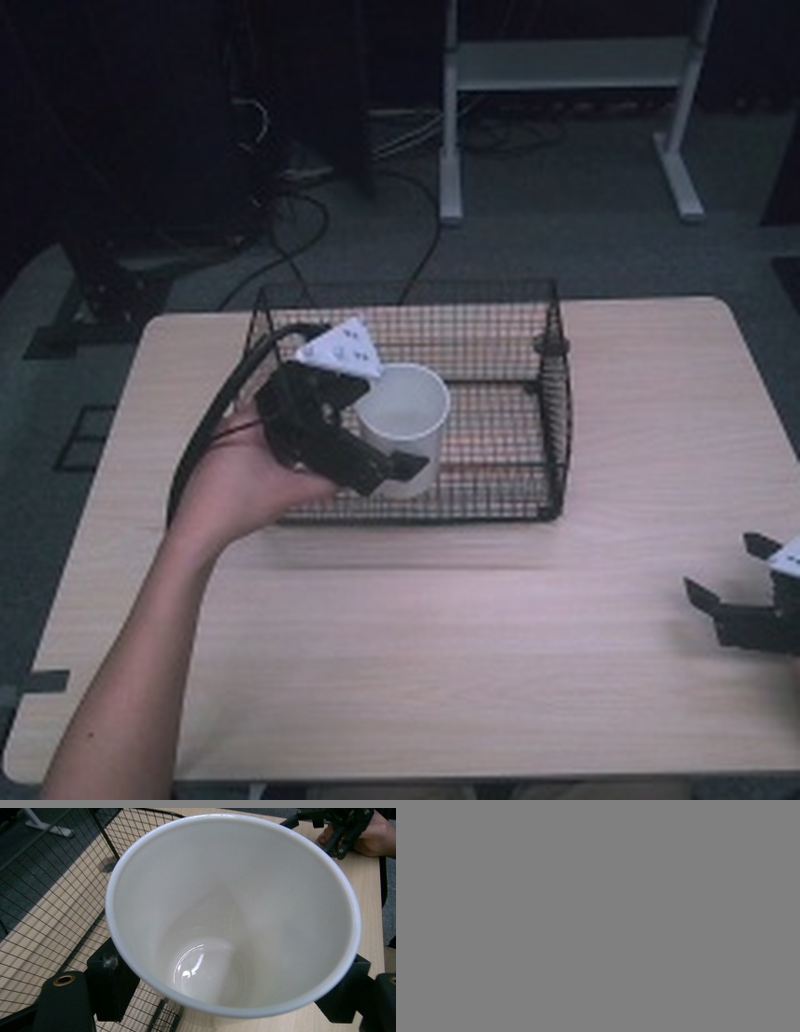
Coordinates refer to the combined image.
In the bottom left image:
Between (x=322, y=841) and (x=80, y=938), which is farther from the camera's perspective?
(x=322, y=841)

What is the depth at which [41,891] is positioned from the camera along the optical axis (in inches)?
50.25

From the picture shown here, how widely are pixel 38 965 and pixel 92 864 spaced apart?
0.23 m

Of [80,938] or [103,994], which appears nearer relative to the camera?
[103,994]

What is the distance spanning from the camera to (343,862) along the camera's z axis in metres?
0.39

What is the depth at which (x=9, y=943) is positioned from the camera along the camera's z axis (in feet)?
1.17

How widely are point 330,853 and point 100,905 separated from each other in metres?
0.41

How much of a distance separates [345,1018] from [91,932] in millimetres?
365

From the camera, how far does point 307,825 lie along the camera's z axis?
0.45 meters

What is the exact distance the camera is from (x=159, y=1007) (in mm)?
281

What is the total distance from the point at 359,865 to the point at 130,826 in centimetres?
49.6

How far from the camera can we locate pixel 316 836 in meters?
0.43

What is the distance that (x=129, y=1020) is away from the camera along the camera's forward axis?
275 mm

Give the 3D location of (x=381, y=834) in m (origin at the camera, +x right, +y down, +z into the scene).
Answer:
(0.296, -0.138, 0.325)

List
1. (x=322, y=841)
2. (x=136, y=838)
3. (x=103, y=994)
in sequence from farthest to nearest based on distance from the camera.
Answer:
1. (x=136, y=838)
2. (x=322, y=841)
3. (x=103, y=994)

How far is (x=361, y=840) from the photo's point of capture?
36.4 cm

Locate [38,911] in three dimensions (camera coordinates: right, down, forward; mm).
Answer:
(-306, -17, 386)

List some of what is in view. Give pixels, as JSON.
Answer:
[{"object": "basket mesh", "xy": [50, 901]}]
